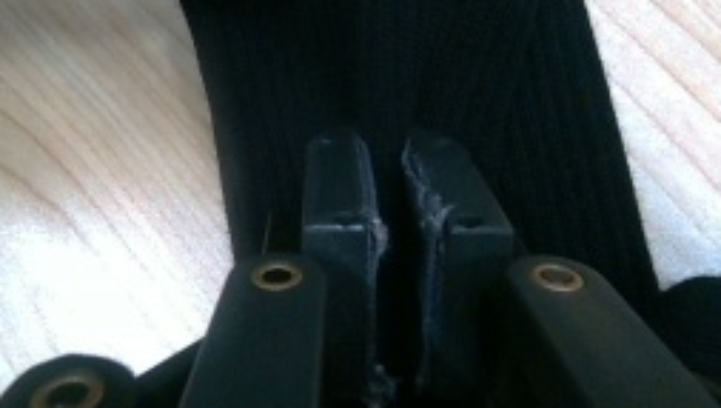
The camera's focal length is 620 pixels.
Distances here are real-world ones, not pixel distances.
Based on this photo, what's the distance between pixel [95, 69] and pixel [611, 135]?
9.7 centimeters
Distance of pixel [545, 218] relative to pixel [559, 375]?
4.2 centimeters
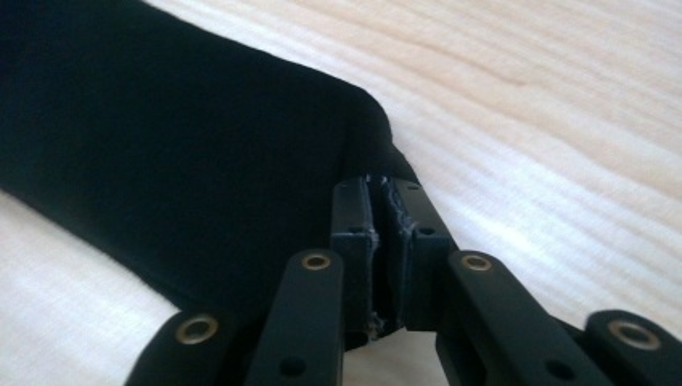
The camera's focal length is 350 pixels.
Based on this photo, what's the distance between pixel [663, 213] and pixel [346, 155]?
11.9 centimeters
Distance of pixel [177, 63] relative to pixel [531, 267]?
14.1 centimeters
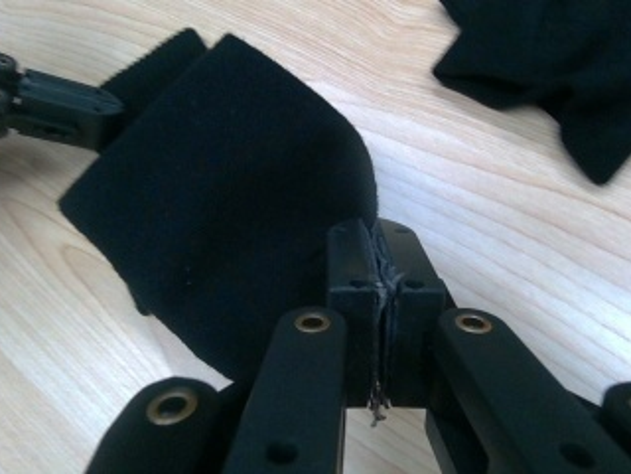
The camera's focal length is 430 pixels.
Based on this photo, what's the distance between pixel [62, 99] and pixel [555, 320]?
21.1 centimeters
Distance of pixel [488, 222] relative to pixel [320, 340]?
11.6 centimeters
